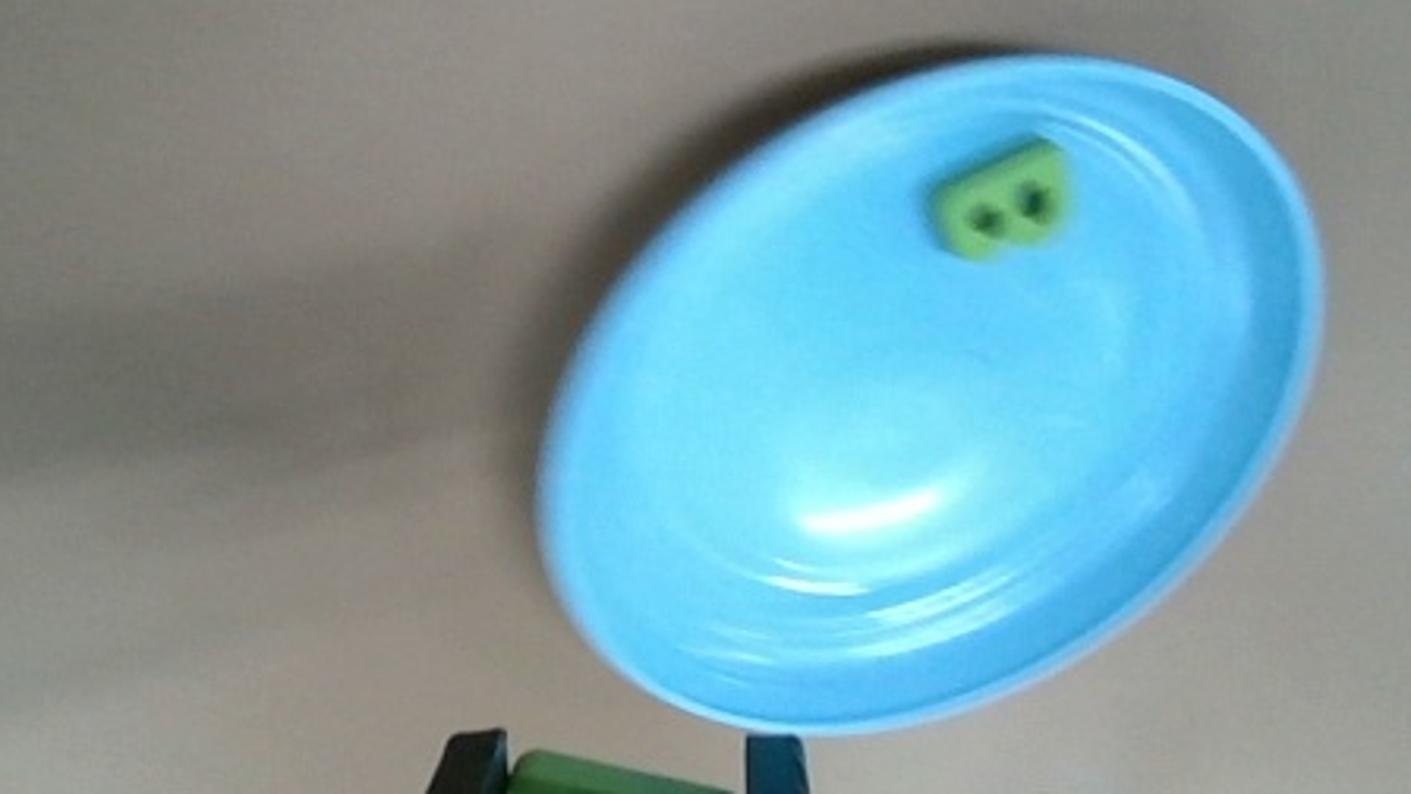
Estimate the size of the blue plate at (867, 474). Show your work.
Actual span ≈ 19.3 cm
Edges: (580, 628), (1279, 162)
Apparent span = √((1279 − 580)² + (628 − 162)²) = 840 px
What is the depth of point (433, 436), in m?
0.28
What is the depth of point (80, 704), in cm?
29.4
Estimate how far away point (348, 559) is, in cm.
29.2
